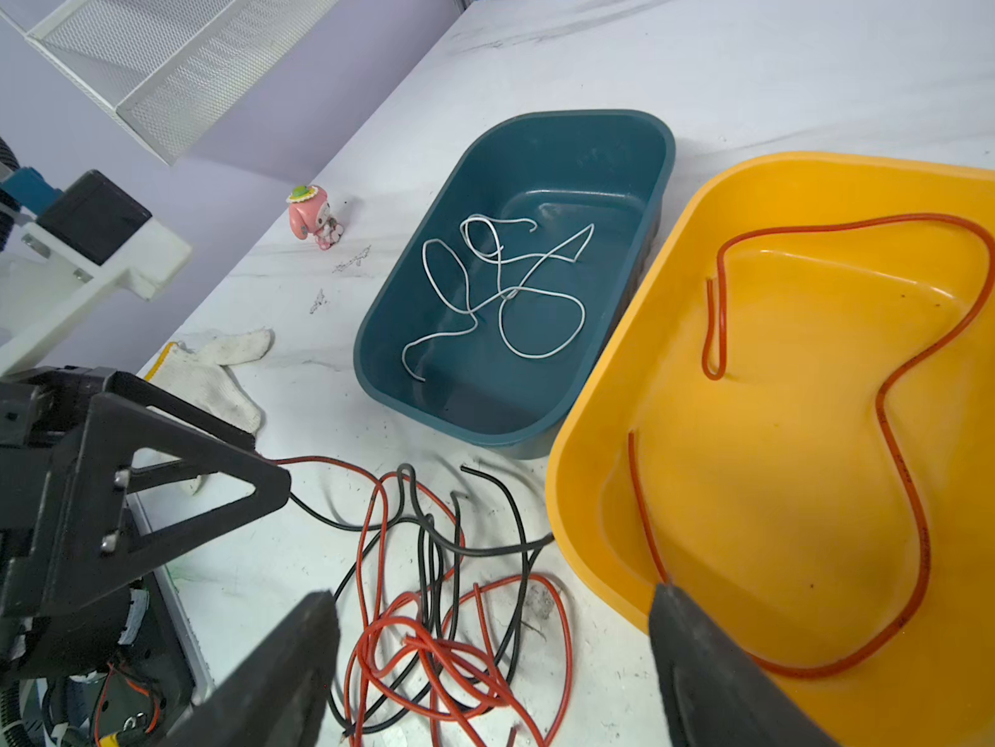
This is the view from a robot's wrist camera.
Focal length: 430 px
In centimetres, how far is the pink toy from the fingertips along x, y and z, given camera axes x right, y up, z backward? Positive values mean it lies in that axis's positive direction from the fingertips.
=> (-17.9, 19.3, -34.1)
